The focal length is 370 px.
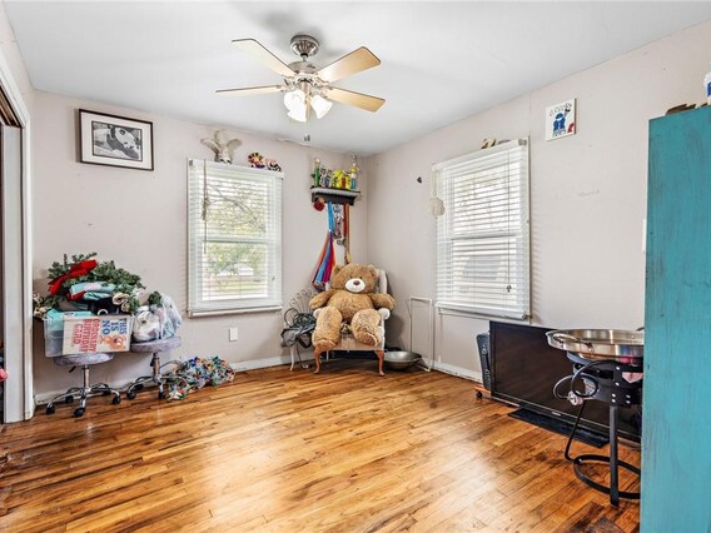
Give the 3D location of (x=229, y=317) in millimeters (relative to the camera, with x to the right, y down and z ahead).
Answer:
(-1291, 520, 3804)

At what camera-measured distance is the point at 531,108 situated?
3027 mm

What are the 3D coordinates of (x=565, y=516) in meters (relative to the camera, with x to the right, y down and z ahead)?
(0.90, 1.07, 1.62)

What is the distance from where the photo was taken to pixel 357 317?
12.4 ft

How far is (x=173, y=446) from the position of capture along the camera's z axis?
223cm

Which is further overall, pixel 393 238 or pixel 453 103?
pixel 393 238

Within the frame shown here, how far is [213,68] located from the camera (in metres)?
2.62

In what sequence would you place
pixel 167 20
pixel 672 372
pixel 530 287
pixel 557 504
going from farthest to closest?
pixel 530 287 > pixel 167 20 > pixel 557 504 > pixel 672 372

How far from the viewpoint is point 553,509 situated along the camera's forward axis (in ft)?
5.44

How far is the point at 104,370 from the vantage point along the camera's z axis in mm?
3156

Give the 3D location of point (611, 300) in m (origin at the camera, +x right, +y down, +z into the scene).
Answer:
(1.73, 0.23, 2.55)

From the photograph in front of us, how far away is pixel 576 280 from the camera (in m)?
2.76

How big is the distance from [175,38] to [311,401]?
106 inches

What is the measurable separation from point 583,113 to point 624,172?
1.76 ft

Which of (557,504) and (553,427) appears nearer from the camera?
(557,504)

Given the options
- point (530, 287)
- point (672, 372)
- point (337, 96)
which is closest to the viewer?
point (672, 372)

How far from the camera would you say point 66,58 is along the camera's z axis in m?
2.46

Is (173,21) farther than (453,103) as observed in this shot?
No

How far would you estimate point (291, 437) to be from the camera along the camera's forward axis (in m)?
2.36

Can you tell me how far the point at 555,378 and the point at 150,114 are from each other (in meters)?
3.98

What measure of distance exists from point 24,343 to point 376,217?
11.5 ft

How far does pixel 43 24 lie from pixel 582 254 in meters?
3.72

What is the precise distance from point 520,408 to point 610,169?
5.94ft
